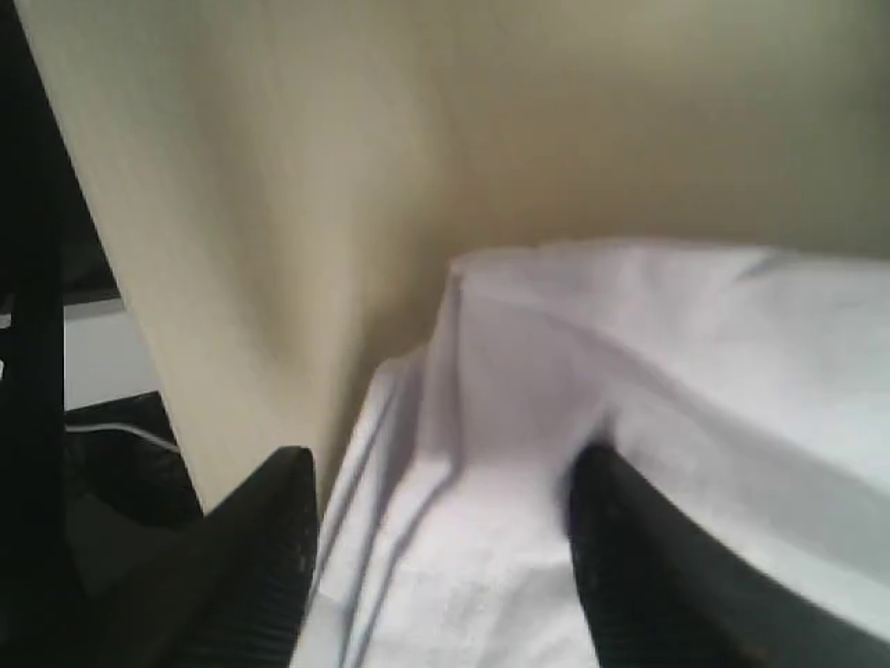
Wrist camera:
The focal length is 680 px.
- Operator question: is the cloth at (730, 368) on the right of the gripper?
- yes
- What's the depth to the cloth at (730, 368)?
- 118 millimeters
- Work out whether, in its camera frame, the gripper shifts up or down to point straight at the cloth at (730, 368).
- up
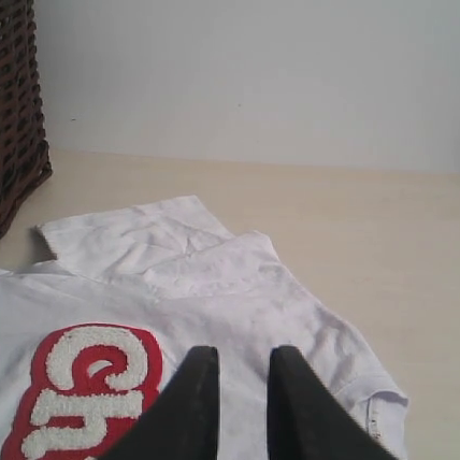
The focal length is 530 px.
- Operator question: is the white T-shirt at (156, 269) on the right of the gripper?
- no
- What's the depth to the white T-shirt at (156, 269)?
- 442 millimeters
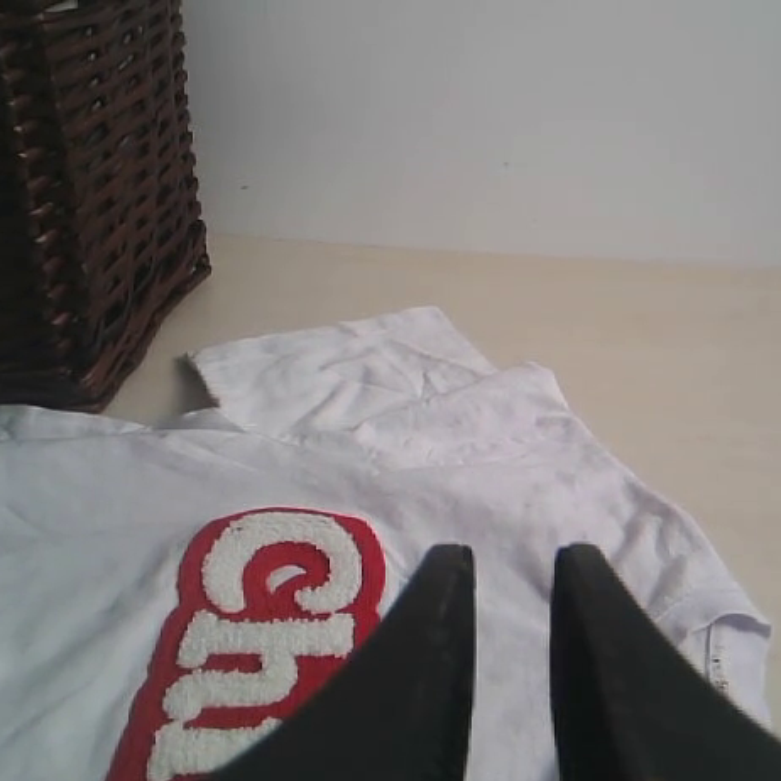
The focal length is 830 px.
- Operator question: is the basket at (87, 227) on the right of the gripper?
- no
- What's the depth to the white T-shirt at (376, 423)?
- 475 millimeters
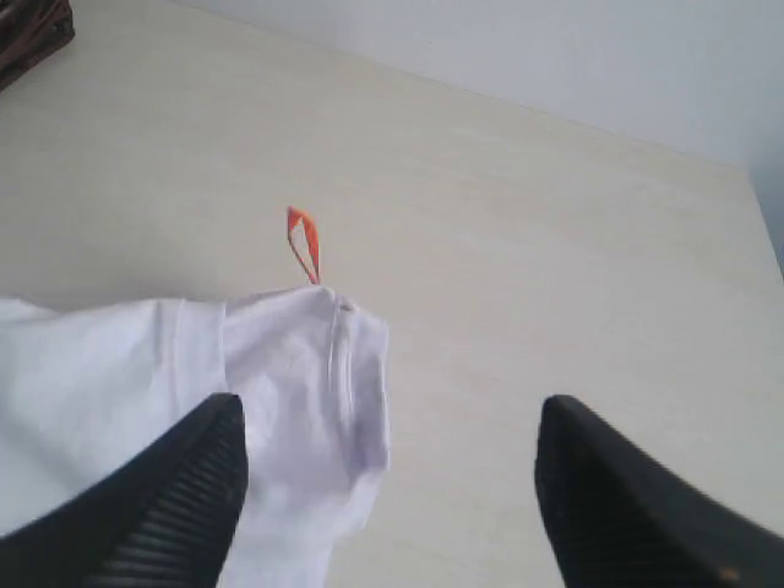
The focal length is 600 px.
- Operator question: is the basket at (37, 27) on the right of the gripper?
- no
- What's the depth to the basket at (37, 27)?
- 404 millimeters
